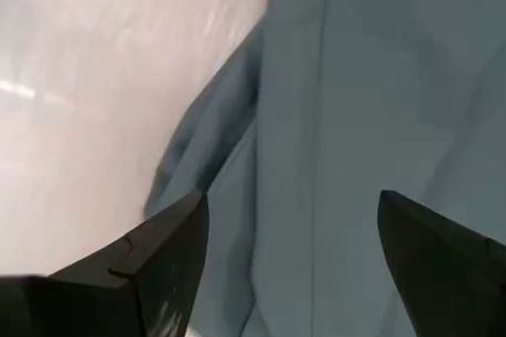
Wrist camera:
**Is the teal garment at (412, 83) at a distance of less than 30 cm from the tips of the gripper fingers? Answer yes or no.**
yes

